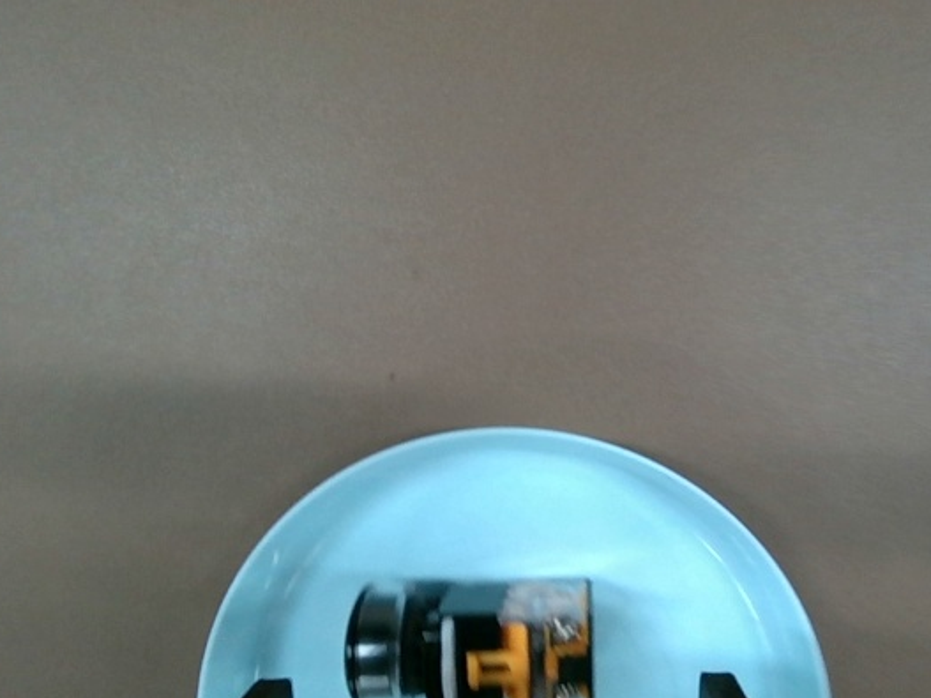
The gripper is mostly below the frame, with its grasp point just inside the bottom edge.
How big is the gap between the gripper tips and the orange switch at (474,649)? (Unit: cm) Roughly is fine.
2
